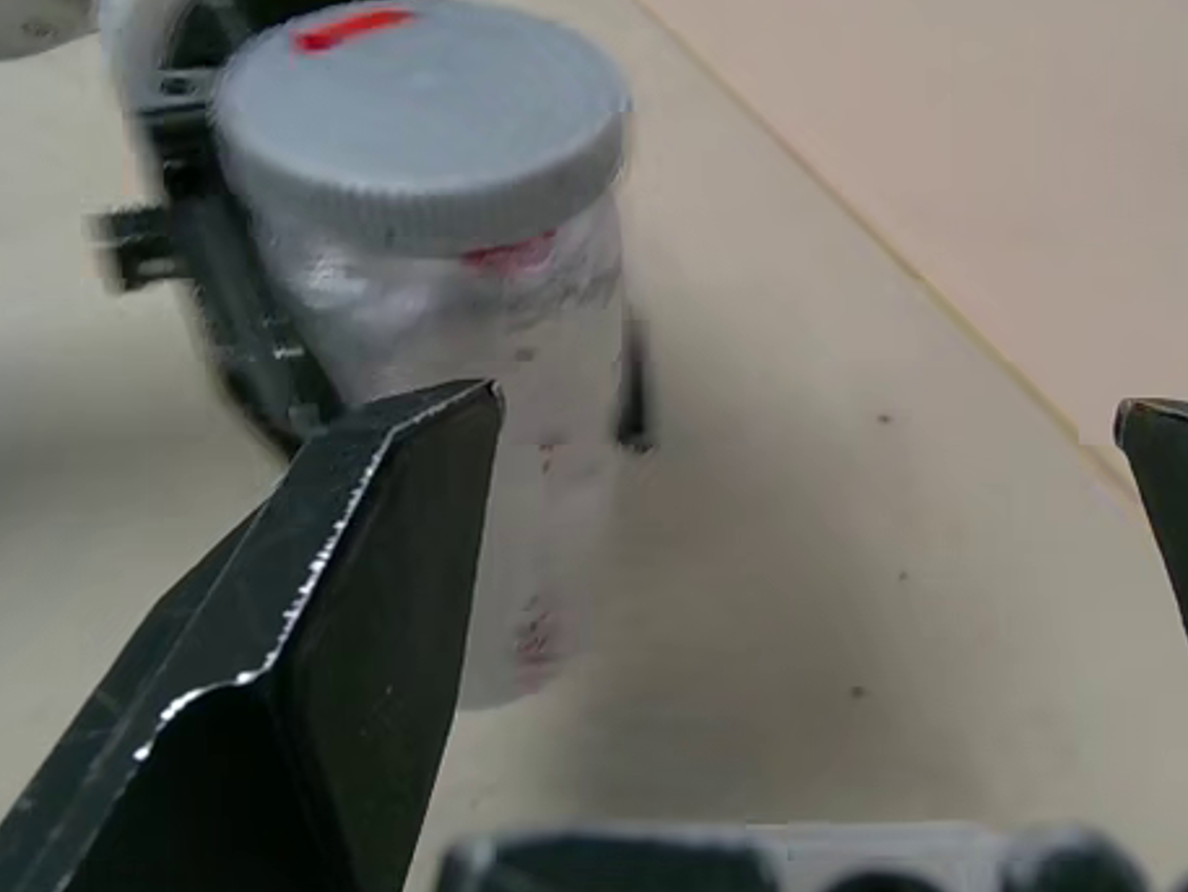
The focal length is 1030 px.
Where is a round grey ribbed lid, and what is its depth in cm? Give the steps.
Location: (414, 123)
Edge pixels: (217, 127), (622, 127)
Size in pixels = 622 − 217 = 405 px
Real size ≈ 5.0 cm
Distance from the camera = focal length × real size / size in pixels = 1030 × 5.0 / 405 = 12.7 cm
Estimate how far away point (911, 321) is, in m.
0.395
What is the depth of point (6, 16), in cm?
21.9
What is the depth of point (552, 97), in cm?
13.0
